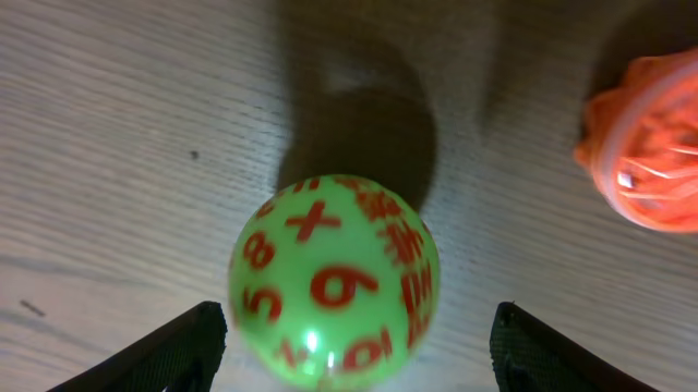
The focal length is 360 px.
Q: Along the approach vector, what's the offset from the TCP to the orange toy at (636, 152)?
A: 0.8in
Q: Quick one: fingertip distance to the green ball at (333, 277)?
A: 0.8in
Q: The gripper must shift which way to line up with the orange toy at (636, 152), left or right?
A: right
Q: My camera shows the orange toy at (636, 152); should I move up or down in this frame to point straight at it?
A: up
